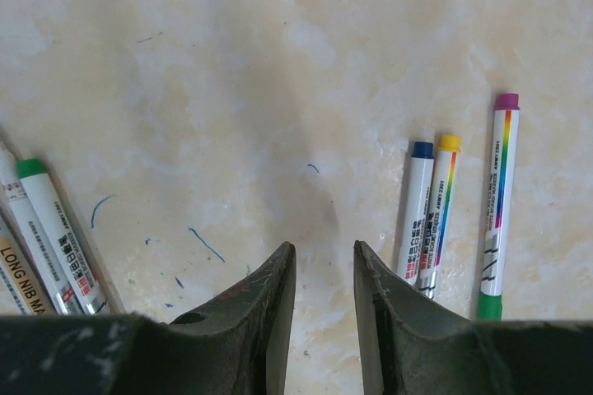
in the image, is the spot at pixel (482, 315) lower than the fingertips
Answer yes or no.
Yes
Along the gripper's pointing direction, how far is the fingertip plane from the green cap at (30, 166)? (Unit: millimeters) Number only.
34
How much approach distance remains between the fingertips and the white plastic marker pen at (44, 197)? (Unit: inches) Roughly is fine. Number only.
1
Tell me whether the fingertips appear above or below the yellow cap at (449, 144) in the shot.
Below
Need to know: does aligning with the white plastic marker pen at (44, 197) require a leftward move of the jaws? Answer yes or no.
Yes
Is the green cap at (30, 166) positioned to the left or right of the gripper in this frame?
left
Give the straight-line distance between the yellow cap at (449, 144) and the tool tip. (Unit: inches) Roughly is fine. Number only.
3
